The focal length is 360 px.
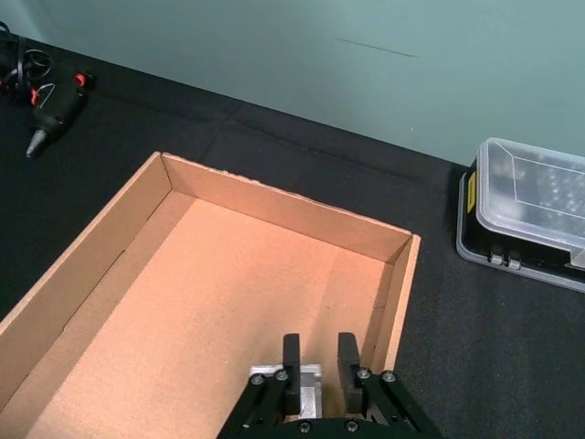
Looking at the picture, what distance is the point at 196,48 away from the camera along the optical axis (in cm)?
68.6

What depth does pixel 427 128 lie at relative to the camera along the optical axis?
2.053ft

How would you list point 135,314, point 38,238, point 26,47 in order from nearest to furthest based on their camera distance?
point 135,314 < point 38,238 < point 26,47

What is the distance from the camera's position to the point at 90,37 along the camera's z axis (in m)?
0.768

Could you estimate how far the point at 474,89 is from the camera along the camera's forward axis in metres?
0.542

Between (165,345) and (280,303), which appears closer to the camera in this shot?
(165,345)

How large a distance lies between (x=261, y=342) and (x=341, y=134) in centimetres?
21.4

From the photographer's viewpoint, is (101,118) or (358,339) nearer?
(358,339)

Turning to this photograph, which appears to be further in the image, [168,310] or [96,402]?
[168,310]

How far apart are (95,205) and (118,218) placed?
0.058 m

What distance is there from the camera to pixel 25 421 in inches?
7.73

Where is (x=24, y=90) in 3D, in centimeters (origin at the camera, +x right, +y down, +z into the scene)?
(-24.9, -12.2, 33.3)

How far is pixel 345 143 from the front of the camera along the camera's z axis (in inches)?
13.62

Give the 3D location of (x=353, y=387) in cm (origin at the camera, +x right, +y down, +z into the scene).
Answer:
(2.4, 6.4, 13.8)

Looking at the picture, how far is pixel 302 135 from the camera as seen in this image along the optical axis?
0.349 m

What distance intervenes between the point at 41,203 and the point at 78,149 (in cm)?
6.3

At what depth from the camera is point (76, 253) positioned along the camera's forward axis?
22.0cm

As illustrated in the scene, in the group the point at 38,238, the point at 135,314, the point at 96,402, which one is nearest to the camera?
the point at 96,402

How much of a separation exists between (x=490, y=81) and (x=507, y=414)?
0.477 meters

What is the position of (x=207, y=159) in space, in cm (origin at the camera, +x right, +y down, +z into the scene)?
(-7.6, -5.5, 32.5)

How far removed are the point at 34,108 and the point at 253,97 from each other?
452 millimetres

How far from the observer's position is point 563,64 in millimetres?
473

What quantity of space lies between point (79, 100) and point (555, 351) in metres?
0.448
